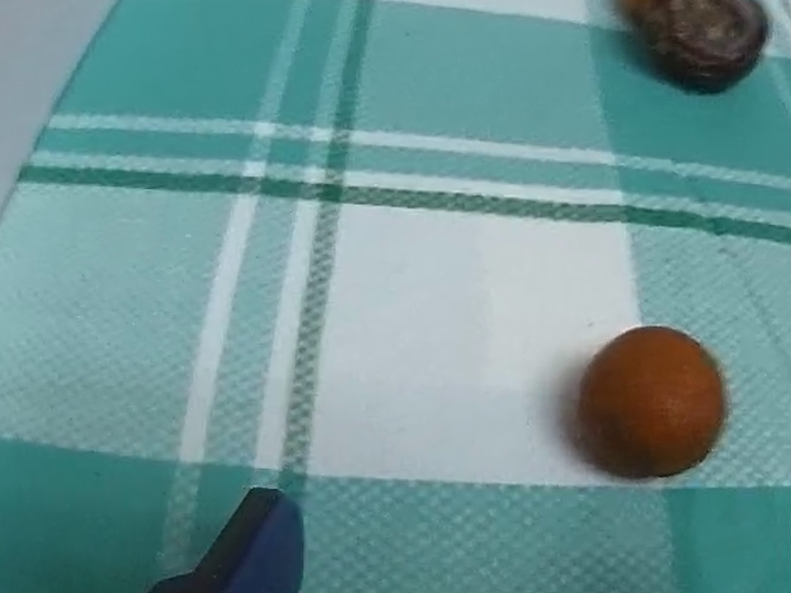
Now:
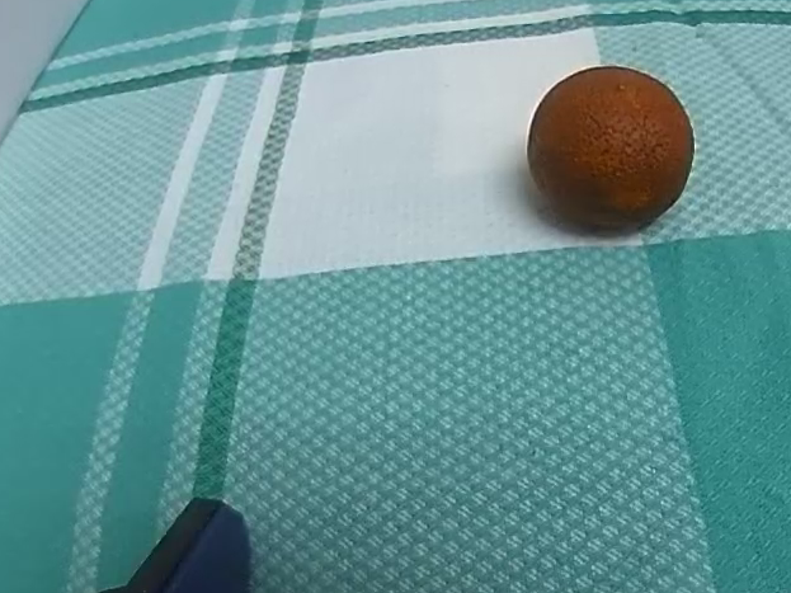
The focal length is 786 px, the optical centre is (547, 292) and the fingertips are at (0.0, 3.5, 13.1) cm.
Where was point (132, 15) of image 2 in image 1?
[146, 78]
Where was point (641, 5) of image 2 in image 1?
[673, 202]
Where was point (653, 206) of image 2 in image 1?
[684, 470]
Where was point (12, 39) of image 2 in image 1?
[15, 90]
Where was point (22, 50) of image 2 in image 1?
[26, 102]
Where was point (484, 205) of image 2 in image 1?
[526, 428]
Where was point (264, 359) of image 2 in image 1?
[322, 567]
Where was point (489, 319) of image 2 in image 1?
[531, 554]
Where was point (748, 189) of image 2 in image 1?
[754, 441]
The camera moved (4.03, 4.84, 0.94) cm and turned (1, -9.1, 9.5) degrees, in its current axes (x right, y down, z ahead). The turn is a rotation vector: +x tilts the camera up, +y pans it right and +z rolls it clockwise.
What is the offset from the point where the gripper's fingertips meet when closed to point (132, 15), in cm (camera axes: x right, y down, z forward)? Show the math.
Same point in image 1: (146, 78)
Lens distortion: too large to triangulate
Depth ≈ 22.5 cm
Right of the camera ≈ -13.9 cm
Down from the camera ≈ -9.3 cm
From the fingertips = (right, down, depth) - fingertips = (-13.9, -9.3, 22.5) - (0.0, 3.5, 13.1) = (-13.9, -12.8, 9.4) cm
Between the fingers? no
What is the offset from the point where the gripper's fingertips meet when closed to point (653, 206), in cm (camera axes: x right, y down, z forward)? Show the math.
Same point in image 1: (684, 470)
Lens distortion: small
Without the rotation = (684, 470) rotated by (-1, 9.1, -9.5) degrees = (848, 456)
Shift in y = 456 - 206 = 250 px
Pixels from centre = 456 - 292 = 164 px
Depth = (focal length × move down - pixels from centre × move ahead) / shift = (786 × 4.84 - 164 × 0.94) / 250 = (3804.24 - 154.16) / 250 = 3650.08 / 250 = 14.6 cm
Right of the camera = (x - centre x) × depth / focal length = (653 - 547) × 14.6 / 786 = 2.0 cm
Down from the camera = (y - centre y) × depth / focal length = (206 - 292) × 14.6 / 786 = -1.6 cm
From the fingertips = (right, down, depth) - fingertips = (2.0, -1.6, 14.6) - (0.0, 3.5, 13.1) = (2.0, -5.1, 1.5) cm
Between the fingers? no
